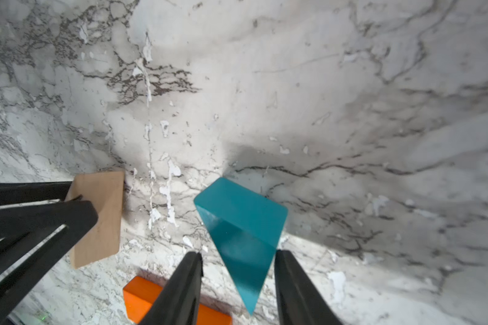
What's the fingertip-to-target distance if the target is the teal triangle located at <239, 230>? That's about 22mm.
